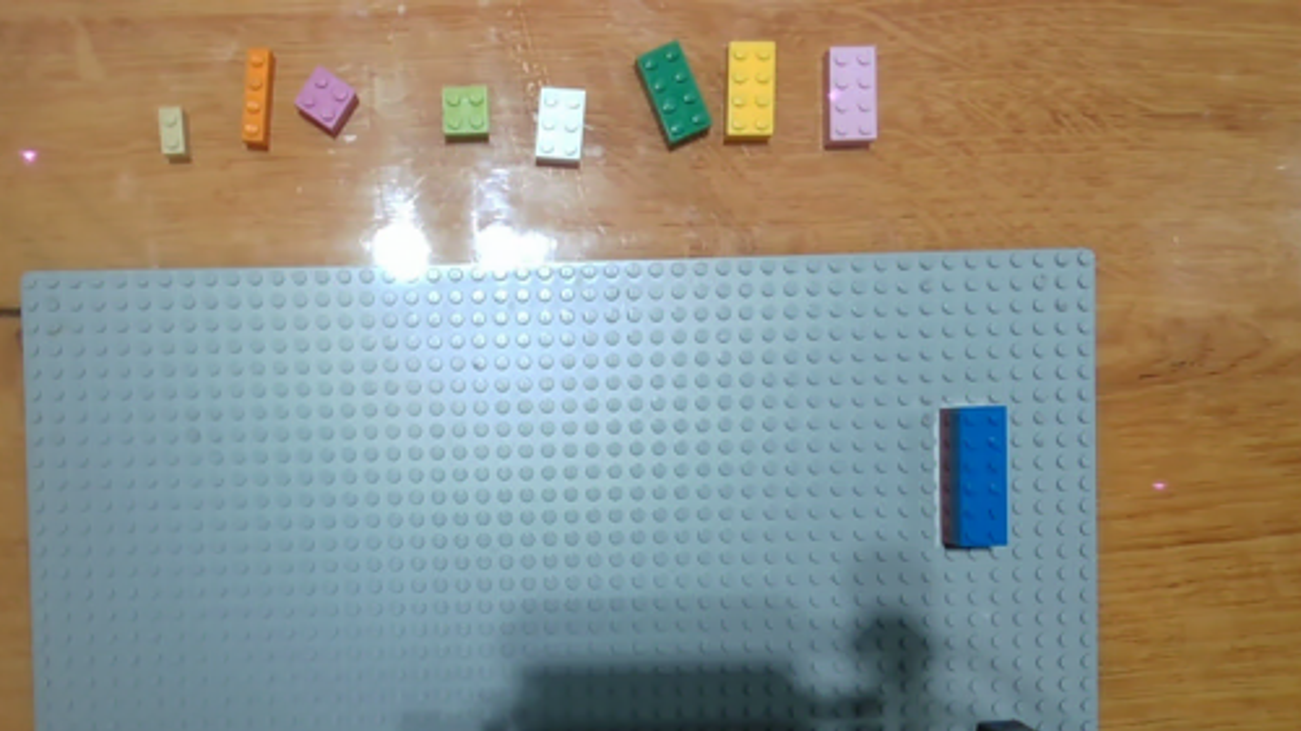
Check the length of the blue block at (974, 425). (in inches)
=> close to 1.9 in
So how far away from us is the blue block at (974, 425) in this picture, in inches?
=> Approximately 16.0 in.
